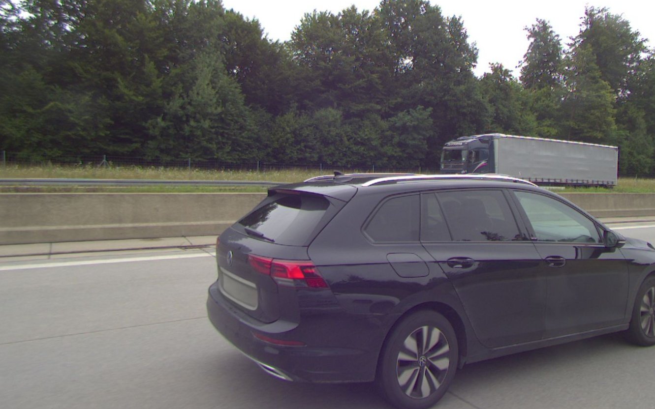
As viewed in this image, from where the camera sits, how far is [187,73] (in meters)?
43.9

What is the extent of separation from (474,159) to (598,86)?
5997 cm

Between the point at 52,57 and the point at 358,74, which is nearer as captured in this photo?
the point at 52,57

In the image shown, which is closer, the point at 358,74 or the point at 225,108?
the point at 225,108

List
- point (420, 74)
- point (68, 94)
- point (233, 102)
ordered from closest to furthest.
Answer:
point (68, 94) → point (233, 102) → point (420, 74)

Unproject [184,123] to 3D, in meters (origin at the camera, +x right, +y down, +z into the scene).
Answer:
(-12.47, -6.82, 42.39)

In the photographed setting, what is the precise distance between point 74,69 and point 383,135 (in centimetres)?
3236

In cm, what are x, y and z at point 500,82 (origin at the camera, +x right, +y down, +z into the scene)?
(2495, -1683, 6820)

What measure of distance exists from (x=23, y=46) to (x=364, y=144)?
33.6 metres

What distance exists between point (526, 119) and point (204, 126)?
47.9 meters

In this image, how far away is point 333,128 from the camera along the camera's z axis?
52.5 metres

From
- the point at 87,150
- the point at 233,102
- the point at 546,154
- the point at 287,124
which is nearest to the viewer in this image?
the point at 546,154

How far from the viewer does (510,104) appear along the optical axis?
66.9 m

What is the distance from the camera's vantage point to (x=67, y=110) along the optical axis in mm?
38871

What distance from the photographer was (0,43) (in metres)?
41.5

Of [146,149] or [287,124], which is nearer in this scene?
[146,149]

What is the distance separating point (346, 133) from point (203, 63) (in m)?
17.1

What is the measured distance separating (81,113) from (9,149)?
6.60 meters

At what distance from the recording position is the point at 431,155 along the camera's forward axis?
5920 cm

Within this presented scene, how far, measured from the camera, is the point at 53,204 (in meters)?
9.56

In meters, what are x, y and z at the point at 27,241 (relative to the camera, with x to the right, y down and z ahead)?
(-5.56, 0.65, 9.23)

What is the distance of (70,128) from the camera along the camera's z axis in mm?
39232

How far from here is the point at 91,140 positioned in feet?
135
